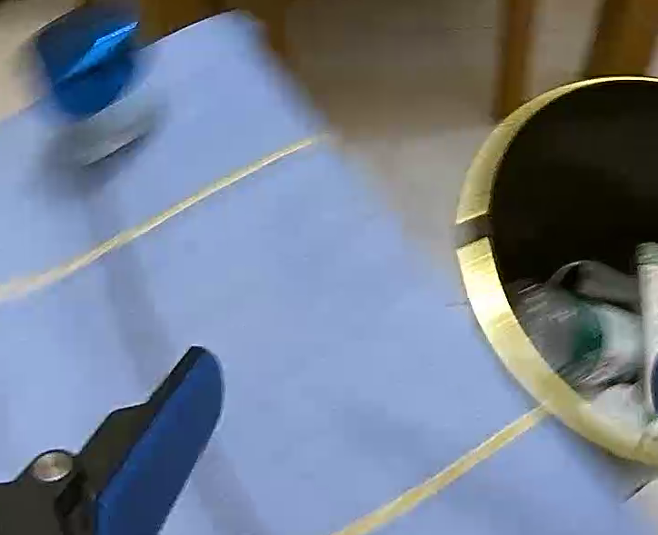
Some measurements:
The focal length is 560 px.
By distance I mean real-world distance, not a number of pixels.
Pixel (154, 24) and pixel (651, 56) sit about 78.4 cm from each other.
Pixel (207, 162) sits 25.3 cm from the camera.
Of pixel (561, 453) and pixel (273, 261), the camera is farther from pixel (273, 261).
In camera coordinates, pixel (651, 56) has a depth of 74.6 cm.
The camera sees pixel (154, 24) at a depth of 74.0 cm.
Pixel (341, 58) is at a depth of 97.6 cm.
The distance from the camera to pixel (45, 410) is 19.7 cm.
